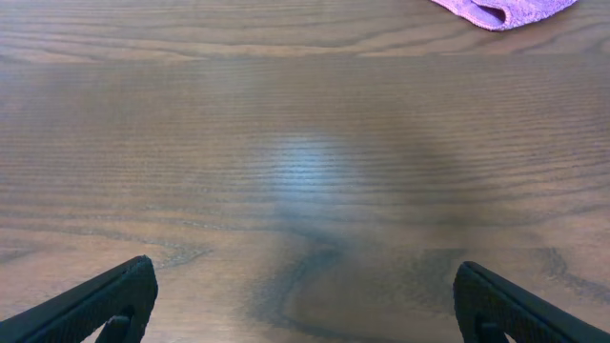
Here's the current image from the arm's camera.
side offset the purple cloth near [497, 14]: 19.0 cm to the right
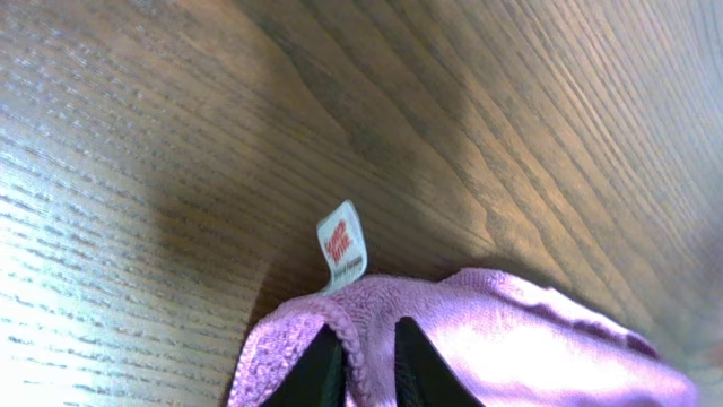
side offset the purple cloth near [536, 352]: 8.7 cm to the right
